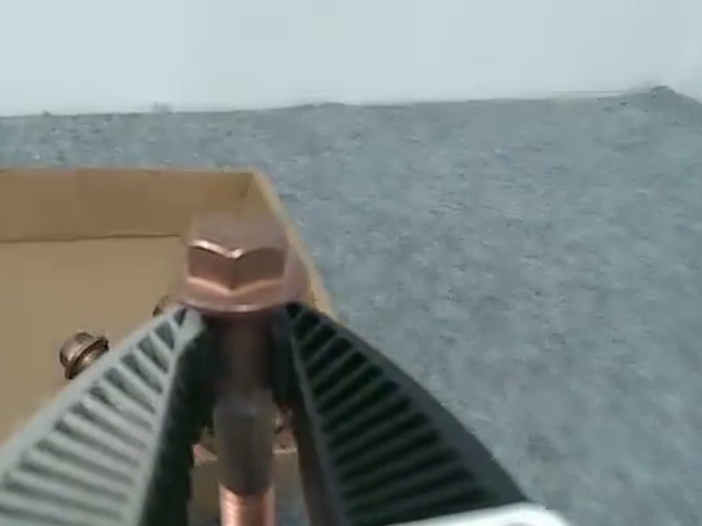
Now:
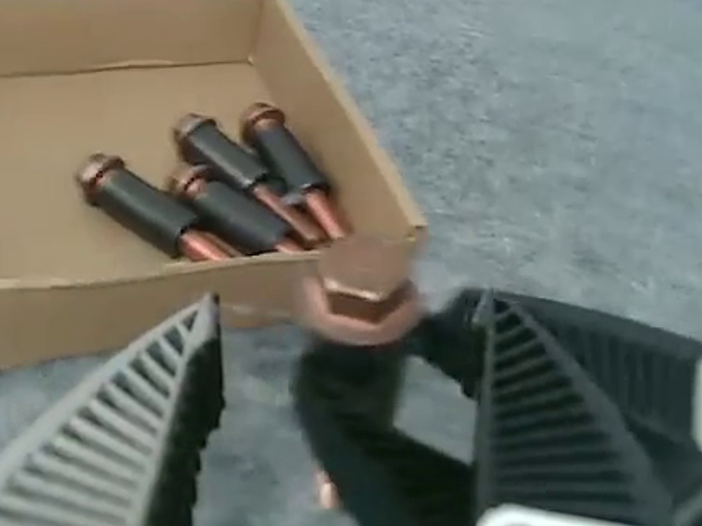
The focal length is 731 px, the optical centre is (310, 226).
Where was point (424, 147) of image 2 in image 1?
[390, 326]
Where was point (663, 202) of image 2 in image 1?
[610, 390]
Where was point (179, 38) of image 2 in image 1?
[168, 211]
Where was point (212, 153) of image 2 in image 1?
hidden
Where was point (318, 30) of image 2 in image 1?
[297, 200]
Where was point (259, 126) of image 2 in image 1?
hidden
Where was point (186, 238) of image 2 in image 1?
hidden
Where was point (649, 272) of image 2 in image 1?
[595, 464]
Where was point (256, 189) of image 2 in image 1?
hidden
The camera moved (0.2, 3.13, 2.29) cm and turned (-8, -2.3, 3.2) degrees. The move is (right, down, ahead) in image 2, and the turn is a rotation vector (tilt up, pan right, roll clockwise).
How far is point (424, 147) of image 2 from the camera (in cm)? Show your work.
Same point in image 1: (390, 326)
Lens distortion: small
With the camera's turn undone = (390, 326) rotated by (8, 2.3, -3.2) degrees = (422, 218)
Shift in y = 218 - 147 = 71 px
Pixels from centre = 218 - 226 = -8 px
Depth = (focal length × move down - pixels from centre × move ahead) / shift = (731 × 3.13 - (-8) × 2.29) / 71 = (2288.03 - (-18.32)) / 71 = 2306.35 / 71 = 32.5 cm
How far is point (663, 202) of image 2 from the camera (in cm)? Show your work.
Same point in image 1: (610, 390)
Lens distortion: small
With the camera's turn undone = (610, 390) rotated by (8, 2.3, -3.2) degrees = (644, 270)
Shift in y = 270 - 202 = 68 px
Pixels from centre = 270 - 226 = 44 px
Depth = (focal length × move down - pixels from centre × move ahead) / shift = (731 × 3.13 - 44 × 2.29) / 68 = (2288.03 - 100.76) / 68 = 2187.27 / 68 = 32.2 cm
